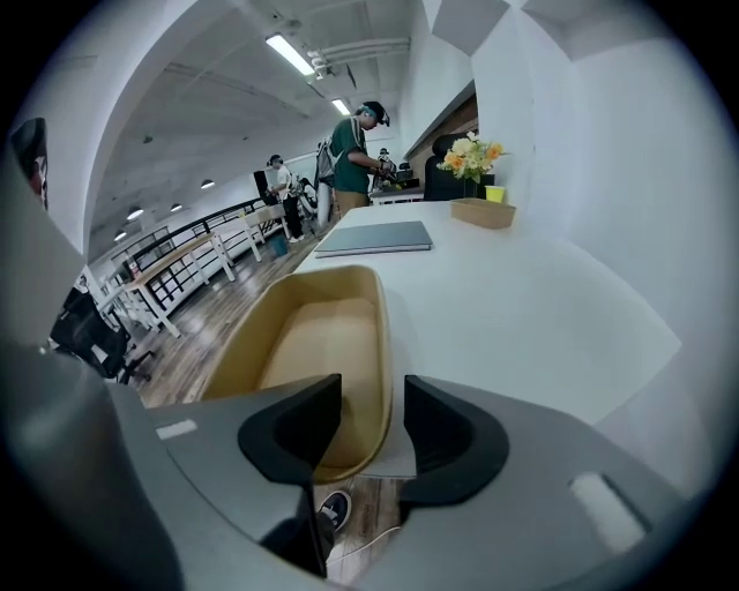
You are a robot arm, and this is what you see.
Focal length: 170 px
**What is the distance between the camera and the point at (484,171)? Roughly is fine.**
The camera is separated from the point at (484,171) by 17 in.

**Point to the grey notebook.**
(375,239)

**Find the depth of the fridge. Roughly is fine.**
I'd need a view that shows the fridge, and this one doesn't.

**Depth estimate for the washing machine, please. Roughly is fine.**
This image doesn't seem to have a washing machine in it.

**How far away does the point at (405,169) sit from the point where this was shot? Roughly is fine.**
The depth of the point at (405,169) is 156 in.

